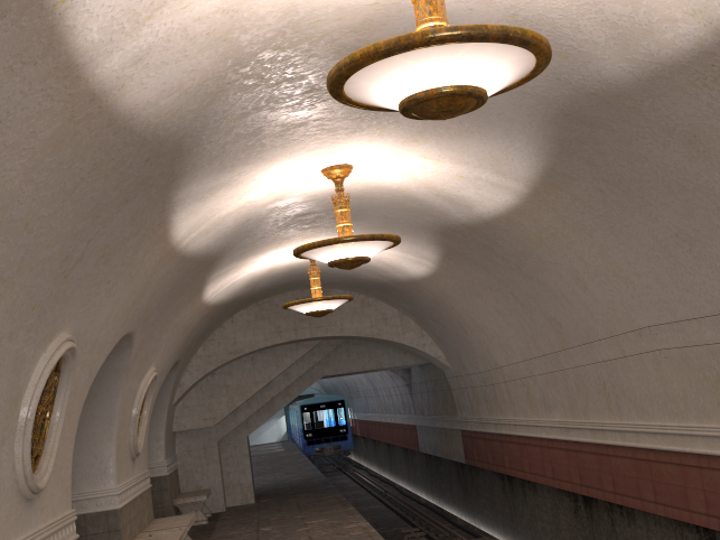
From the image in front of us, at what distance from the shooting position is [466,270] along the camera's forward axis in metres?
13.0

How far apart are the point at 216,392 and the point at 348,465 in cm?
2162

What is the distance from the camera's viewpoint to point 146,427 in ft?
45.3

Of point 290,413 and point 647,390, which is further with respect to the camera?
point 290,413

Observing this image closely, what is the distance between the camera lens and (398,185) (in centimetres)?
1010

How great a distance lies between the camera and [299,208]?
35.7 ft

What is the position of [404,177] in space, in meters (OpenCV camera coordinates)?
(0.44, -0.90, 9.75)

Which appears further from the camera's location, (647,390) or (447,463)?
(447,463)

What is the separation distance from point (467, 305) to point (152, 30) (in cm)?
1040

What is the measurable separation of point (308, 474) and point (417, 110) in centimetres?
2312

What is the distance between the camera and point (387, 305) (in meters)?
18.8

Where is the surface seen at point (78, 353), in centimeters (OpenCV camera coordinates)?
(-231, 69, 827)

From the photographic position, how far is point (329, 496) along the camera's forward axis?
64.3 feet

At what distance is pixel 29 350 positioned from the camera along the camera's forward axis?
21.8 ft

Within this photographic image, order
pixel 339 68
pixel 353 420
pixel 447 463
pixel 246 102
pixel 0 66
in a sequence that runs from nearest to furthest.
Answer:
1. pixel 0 66
2. pixel 339 68
3. pixel 246 102
4. pixel 447 463
5. pixel 353 420

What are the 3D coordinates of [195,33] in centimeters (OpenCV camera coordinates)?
(-81, -117, 500)

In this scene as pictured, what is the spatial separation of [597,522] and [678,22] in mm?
8266

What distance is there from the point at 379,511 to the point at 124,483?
47.4ft

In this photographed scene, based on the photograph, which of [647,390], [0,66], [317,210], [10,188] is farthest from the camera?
[317,210]

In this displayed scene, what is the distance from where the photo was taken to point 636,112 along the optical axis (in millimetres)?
6495

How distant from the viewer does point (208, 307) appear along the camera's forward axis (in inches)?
586

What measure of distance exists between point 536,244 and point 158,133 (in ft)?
17.0

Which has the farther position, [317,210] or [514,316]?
[514,316]
